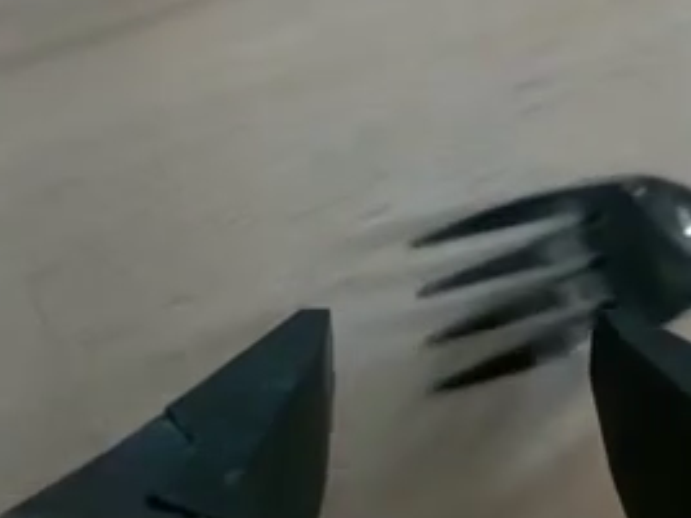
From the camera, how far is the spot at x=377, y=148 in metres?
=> That's 0.115 m.
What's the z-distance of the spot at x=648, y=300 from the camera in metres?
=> Looks like 0.127 m.
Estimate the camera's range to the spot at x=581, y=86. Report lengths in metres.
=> That's 0.124 m.
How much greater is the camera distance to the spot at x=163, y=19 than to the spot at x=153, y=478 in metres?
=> By about 0.043 m.
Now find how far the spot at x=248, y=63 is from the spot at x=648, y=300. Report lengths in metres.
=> The distance is about 0.070 m.
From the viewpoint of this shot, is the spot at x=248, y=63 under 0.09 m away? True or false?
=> False.
